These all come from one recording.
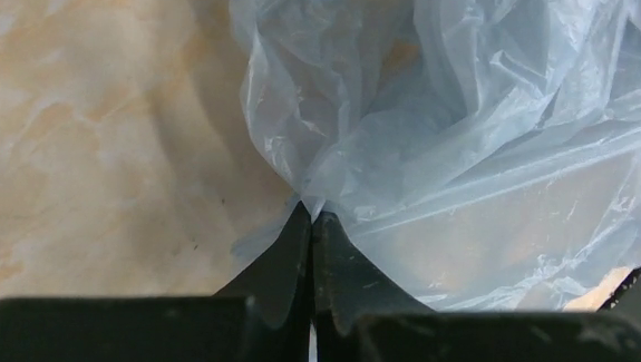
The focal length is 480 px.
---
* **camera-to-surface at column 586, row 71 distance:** 7 inches.
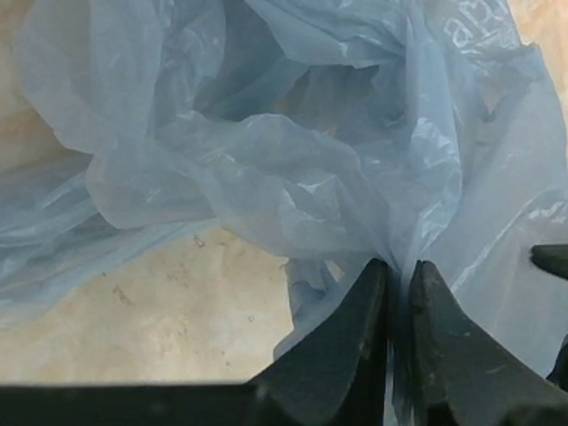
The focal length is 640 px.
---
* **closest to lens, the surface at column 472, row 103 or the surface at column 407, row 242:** The surface at column 407, row 242.
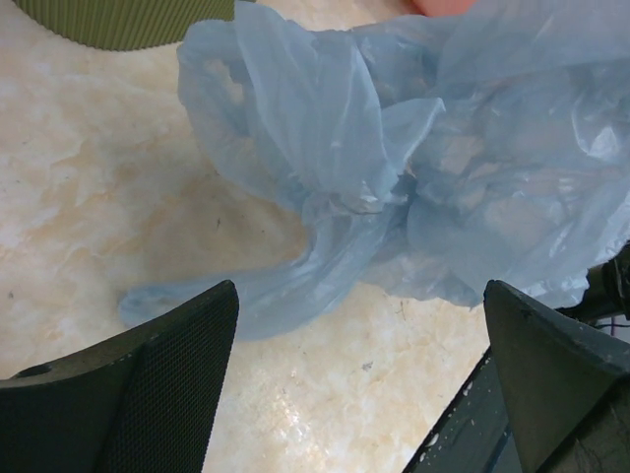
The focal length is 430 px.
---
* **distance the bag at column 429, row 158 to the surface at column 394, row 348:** 9 inches.
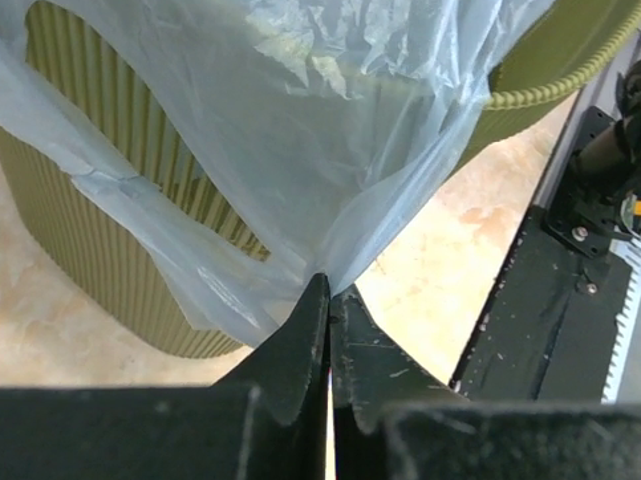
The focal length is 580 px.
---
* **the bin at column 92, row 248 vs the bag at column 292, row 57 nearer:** The bag.
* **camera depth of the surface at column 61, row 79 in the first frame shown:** 5 inches.
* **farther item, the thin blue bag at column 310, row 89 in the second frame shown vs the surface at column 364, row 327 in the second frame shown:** The thin blue bag at column 310, row 89 in the second frame shown.
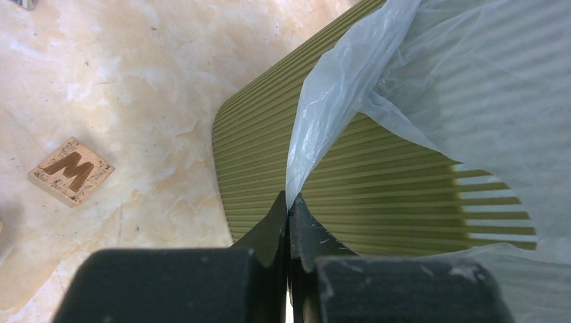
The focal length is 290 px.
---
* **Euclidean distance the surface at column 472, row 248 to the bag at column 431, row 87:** 3 inches.
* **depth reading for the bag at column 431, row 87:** 5 inches.
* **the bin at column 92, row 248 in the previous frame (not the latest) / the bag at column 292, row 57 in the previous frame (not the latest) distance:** 9 inches.
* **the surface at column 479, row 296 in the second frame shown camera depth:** 6 inches.
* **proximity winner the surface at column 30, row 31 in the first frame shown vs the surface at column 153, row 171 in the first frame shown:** The surface at column 30, row 31 in the first frame shown.
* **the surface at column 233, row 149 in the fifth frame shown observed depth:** 9 inches.
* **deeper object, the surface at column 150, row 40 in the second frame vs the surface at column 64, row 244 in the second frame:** The surface at column 64, row 244 in the second frame.
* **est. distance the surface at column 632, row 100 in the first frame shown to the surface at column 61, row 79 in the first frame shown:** 8 inches.
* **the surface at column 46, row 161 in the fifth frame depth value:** 6 inches.
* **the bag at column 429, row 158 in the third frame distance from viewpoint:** 7 inches.
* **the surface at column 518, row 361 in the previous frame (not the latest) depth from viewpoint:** 18 inches.
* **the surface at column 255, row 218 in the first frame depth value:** 7 inches.
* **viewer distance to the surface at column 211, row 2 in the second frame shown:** 7 inches.
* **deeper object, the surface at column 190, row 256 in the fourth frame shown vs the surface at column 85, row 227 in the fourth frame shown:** The surface at column 85, row 227 in the fourth frame shown.
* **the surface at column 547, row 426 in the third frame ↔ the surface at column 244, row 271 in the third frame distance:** 9 inches.
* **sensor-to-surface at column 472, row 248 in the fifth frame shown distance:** 4 inches.
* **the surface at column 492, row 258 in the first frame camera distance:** 8 inches.
